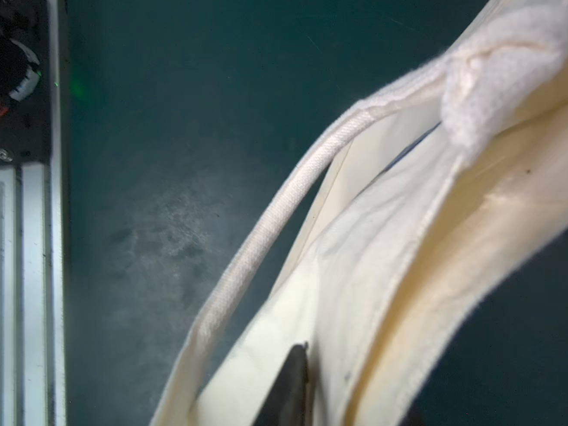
Let me know the depth of the spot at pixel (421, 5). 0.352 m
Could you tell me how far apart the spot at pixel (552, 368) and the spot at pixel (303, 6) really are? 0.505 m
How far does the spot at pixel (161, 85) lie from the point of view of this shot? 0.377 m
What distance separates the spot at pixel (135, 116) from the camera? 0.376 m
How far away from the viewer does the spot at pixel (303, 6) sit? 0.369 m
